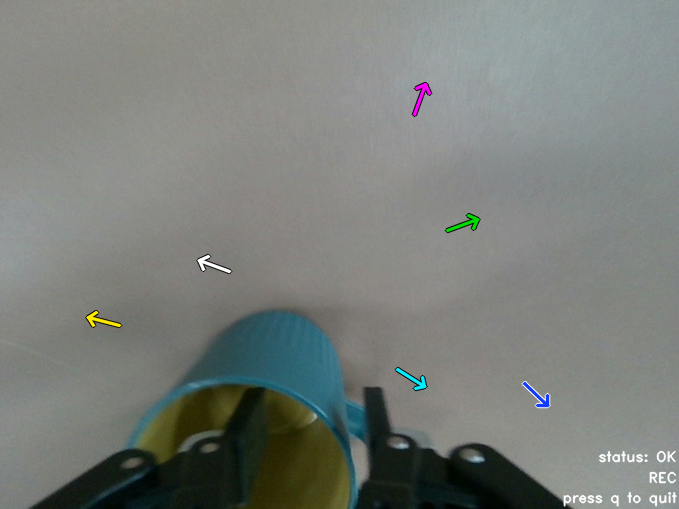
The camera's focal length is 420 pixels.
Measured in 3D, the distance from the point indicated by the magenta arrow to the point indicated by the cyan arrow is 17 cm.
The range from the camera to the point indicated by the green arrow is 23 cm.
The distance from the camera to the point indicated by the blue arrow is 24 cm.
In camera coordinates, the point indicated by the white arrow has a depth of 23 cm.
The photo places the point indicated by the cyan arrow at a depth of 24 cm.
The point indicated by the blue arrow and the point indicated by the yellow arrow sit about 27 cm from each other.
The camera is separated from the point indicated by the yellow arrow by 23 cm.
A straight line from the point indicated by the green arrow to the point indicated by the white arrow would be 15 cm long.
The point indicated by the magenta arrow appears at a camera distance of 22 cm.
